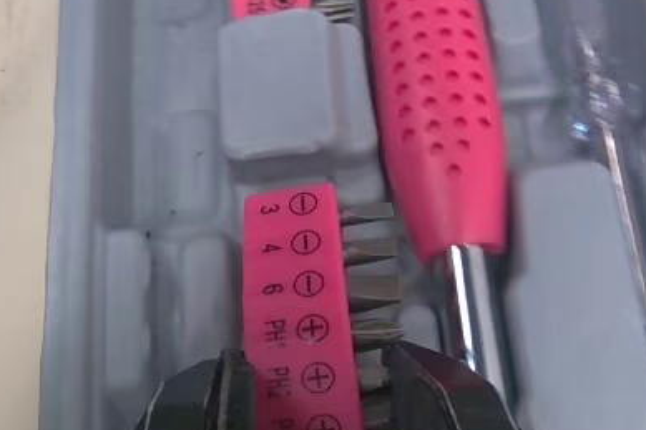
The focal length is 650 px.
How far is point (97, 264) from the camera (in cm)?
12.0
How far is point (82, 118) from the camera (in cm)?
12.9
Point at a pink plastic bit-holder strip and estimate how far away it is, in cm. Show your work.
Pixel: (301, 334)
Endpoints: (245, 341), (351, 329)
Size in the image = sqrt((351 - 245)^2 + (341 - 329)^2) = 107 px
Actual size ≈ 1.7 cm
Depth = focal length * actual size / size in the image = 650 * 1.7 / 107 = 10.3 cm
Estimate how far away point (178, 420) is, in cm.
7.5
